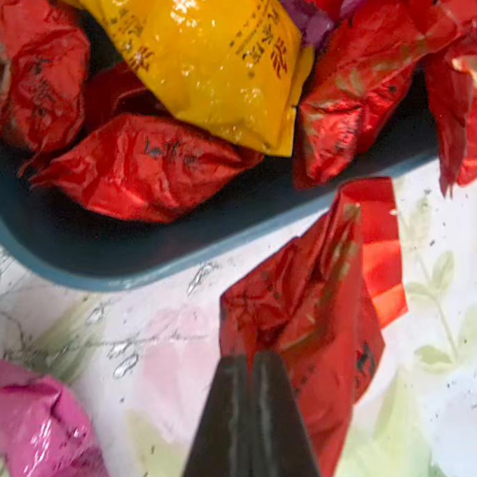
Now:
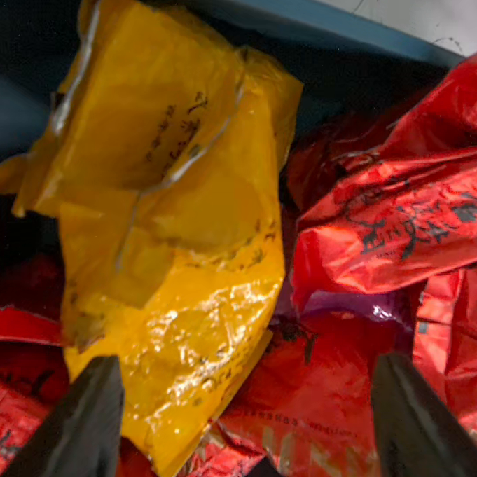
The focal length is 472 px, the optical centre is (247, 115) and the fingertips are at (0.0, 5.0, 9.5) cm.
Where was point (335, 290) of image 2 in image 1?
out of view
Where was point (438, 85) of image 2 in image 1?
out of view
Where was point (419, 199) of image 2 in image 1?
out of view
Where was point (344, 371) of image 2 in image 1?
[382, 12]
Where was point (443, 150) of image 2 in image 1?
out of view
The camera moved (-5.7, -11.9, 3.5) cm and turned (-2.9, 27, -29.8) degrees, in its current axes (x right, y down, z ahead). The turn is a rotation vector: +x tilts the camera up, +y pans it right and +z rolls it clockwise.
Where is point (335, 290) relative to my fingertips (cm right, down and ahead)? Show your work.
In image 1: out of view, so can't triangulate
Depth: about 15.5 cm
Right of the camera: about 2.9 cm
Down from the camera: about 5.4 cm
Offset = (right, down, depth) - fingertips = (2.9, 5.4, 15.5) - (0.0, 5.0, 9.5) = (2.9, 0.4, 6.0) cm
Is that point where the fingertips would close? no
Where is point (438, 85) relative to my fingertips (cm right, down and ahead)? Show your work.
In image 1: out of view, so can't triangulate
Depth: about 13.6 cm
Right of the camera = (x - centre x) * depth / focal length = (438 - 247) * 13.6 / 472 = 5.5 cm
Down from the camera = (y - centre y) * depth / focal length = (85 - 115) * 13.6 / 472 = -0.9 cm
Offset = (right, down, depth) - fingertips = (5.5, -0.9, 13.6) - (0.0, 5.0, 9.5) = (5.5, -5.9, 4.1) cm
Is that point where the fingertips would close? no
